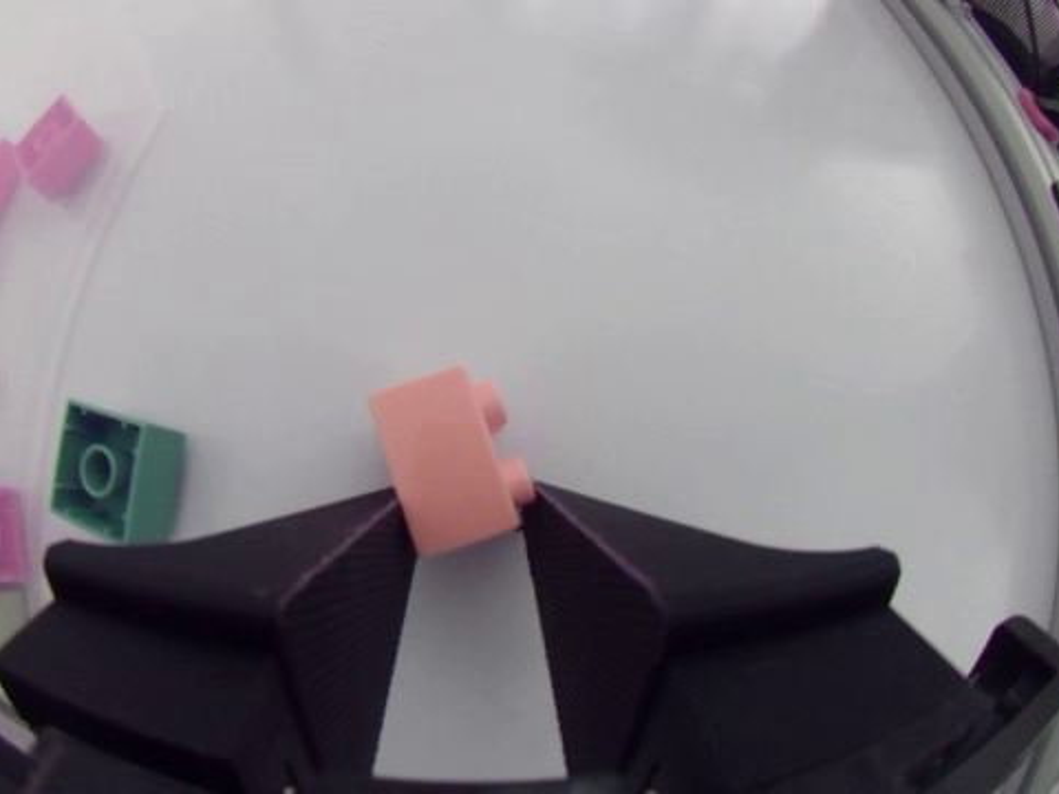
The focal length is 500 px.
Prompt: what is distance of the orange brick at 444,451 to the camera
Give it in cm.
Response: 8.8 centimetres

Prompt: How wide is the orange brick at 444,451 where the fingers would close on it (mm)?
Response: 20 millimetres

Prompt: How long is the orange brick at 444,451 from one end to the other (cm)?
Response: 3.2 centimetres

